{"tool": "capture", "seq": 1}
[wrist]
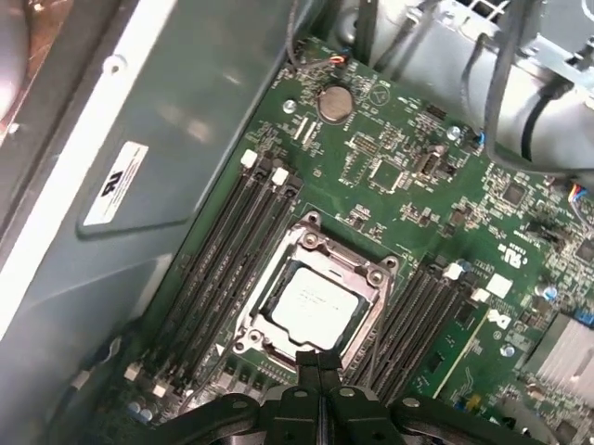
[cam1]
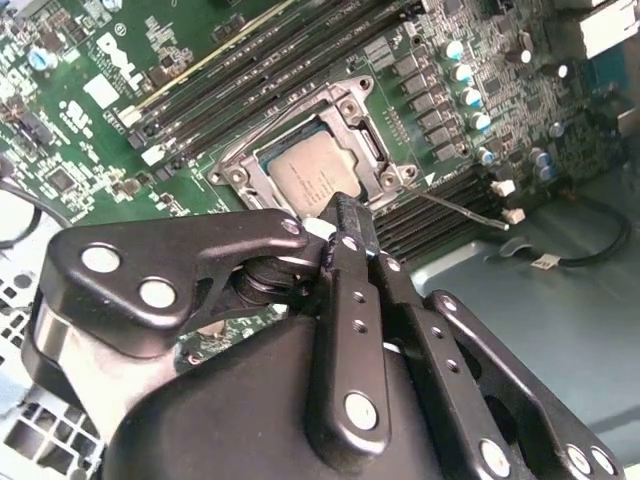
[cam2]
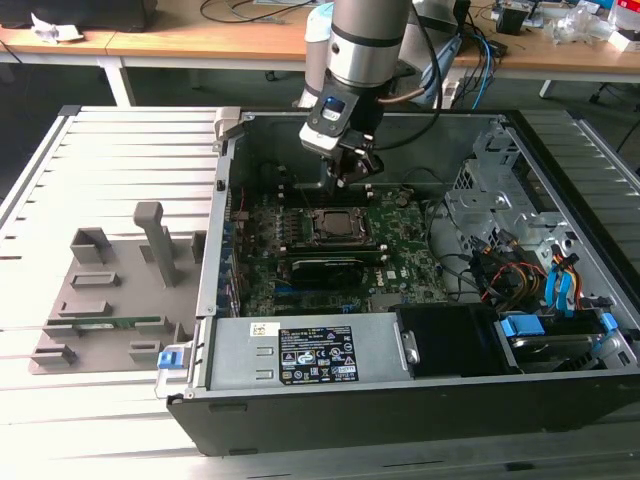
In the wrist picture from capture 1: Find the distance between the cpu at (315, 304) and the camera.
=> 22.5 cm
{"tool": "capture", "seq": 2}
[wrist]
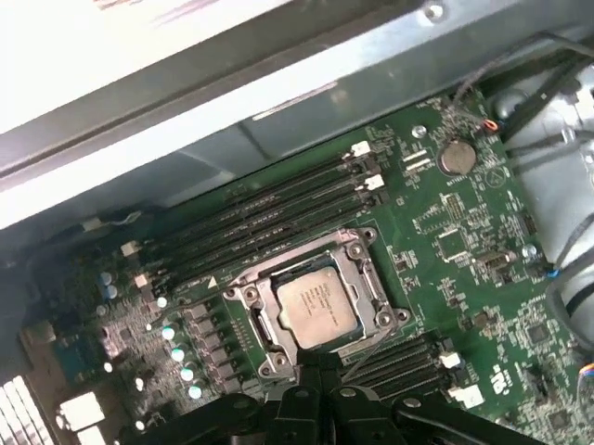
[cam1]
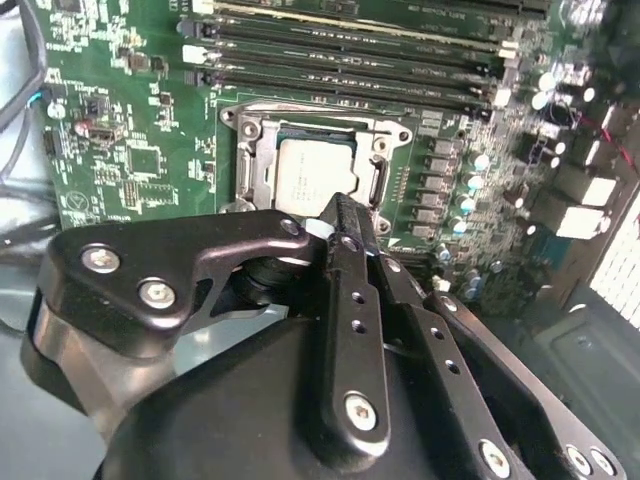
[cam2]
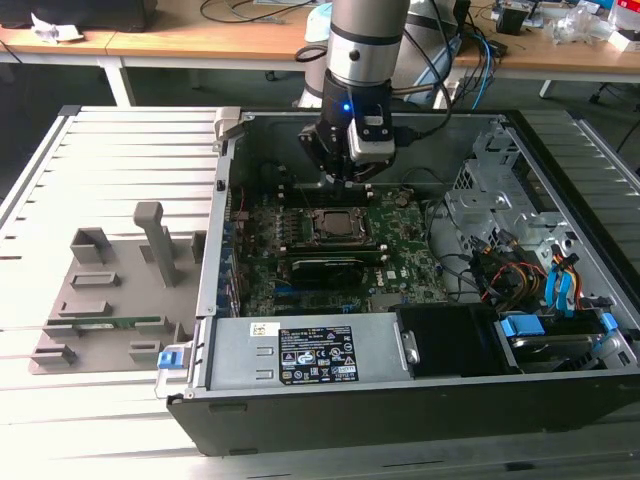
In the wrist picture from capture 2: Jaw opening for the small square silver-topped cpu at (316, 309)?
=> 4.4 cm
